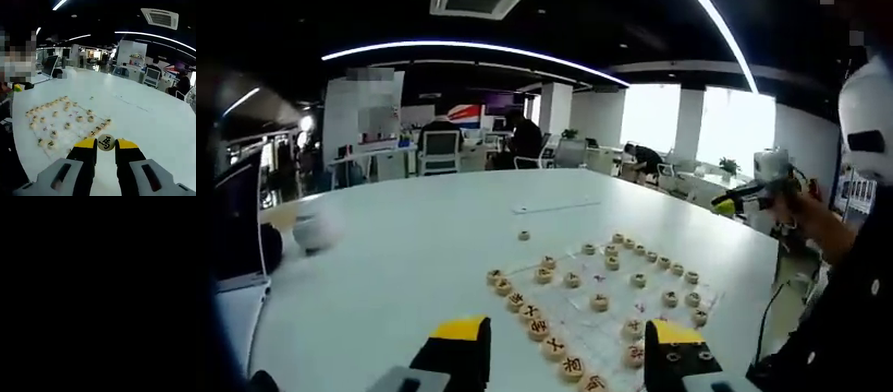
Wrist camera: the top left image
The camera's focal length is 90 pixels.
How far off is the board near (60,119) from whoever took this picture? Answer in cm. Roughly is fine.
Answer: 31 cm
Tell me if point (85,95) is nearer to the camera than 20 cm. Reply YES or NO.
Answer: NO
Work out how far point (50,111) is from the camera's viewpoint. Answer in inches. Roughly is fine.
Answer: 14 in
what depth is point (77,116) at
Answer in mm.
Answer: 342 mm
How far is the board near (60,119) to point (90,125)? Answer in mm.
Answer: 122 mm
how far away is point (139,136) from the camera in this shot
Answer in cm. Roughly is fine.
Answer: 26 cm
